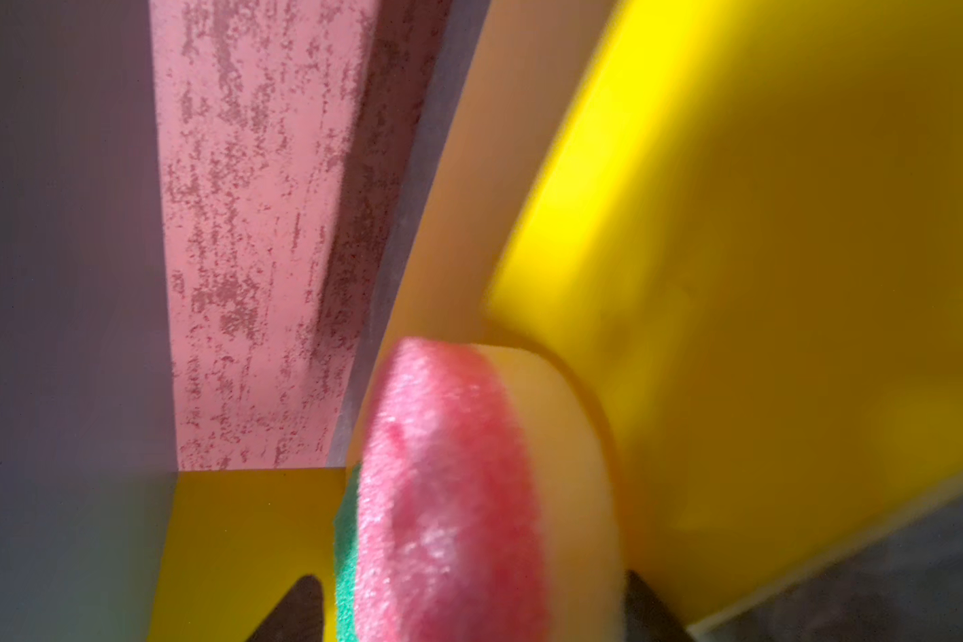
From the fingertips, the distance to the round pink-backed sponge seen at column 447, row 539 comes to 0.6 in.
